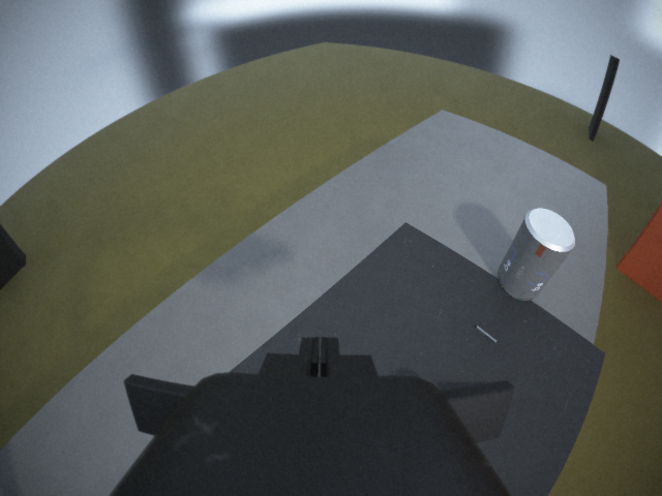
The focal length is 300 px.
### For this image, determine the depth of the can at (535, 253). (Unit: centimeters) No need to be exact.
Depth: 29 cm.

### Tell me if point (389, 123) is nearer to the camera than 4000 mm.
Yes

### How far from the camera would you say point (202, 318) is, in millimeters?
361 mm or so.

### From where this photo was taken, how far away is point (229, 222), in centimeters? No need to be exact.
140 cm from the camera.

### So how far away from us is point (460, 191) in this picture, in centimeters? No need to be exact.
The camera is 51 cm from point (460, 191).

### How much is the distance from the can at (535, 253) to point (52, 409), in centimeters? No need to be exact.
It's about 69 cm.

